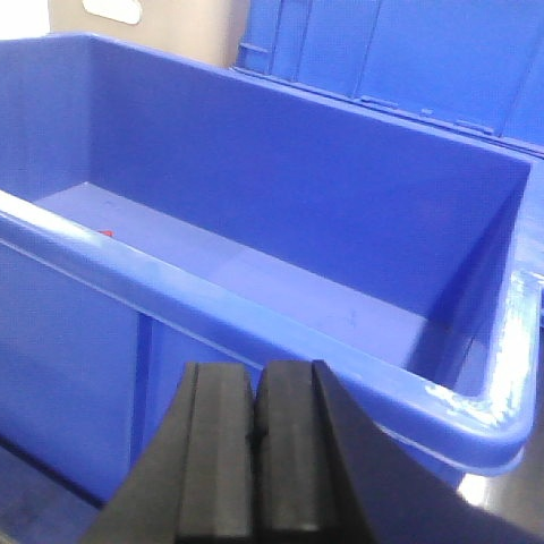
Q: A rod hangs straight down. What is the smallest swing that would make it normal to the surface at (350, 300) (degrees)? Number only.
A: 2
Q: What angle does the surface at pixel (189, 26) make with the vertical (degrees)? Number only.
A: 2
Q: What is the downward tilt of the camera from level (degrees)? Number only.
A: 30
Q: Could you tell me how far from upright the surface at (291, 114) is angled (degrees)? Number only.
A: 2
